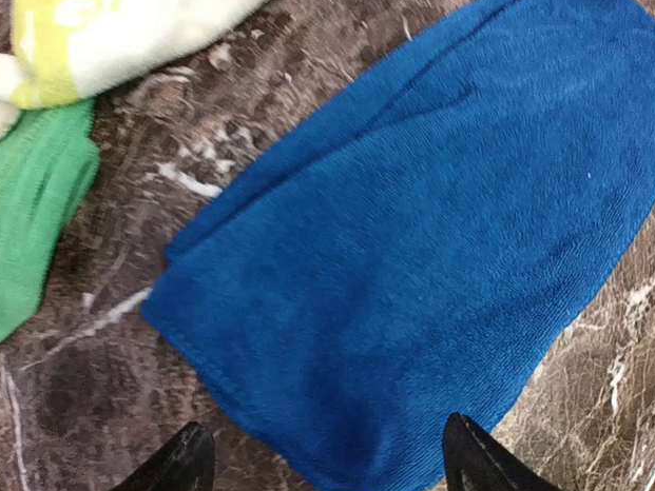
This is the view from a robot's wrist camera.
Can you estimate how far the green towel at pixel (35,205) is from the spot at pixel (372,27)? 19.2 centimeters
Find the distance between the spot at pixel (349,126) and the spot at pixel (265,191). 4.6 centimeters
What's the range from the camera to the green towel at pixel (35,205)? 13.6 centimeters
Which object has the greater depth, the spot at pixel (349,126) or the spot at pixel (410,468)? the spot at pixel (349,126)
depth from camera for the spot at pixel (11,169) 13.0 centimeters
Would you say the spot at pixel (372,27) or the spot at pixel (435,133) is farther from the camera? the spot at pixel (372,27)
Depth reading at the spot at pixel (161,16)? 13.7 centimeters
